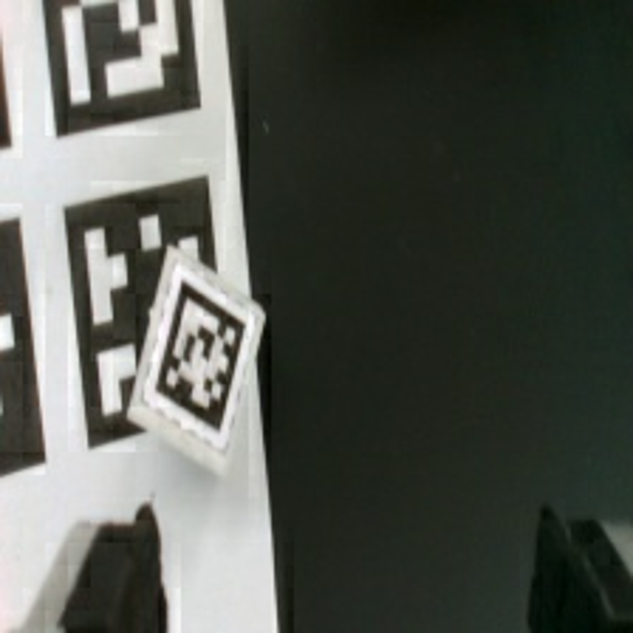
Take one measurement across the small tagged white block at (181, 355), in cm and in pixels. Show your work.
Physical size ≈ 2.9 cm
Edges: (145, 346), (246, 372)
Size in the image = √((246 − 145)² + (372 − 346)²) = 104 px
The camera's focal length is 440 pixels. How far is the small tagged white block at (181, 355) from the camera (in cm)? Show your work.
Distance from the camera = focal length × physical size ÷ size in the image = 440 × 2.9 ÷ 104 = 12.3 cm
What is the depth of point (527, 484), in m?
0.184
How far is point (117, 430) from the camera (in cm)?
15.6
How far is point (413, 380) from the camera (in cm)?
17.5
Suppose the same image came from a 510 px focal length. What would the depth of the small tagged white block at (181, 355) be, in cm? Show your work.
Distance from the camera = focal length × physical size ÷ size in the image = 510 × 2.9 ÷ 104 = 14.2 cm
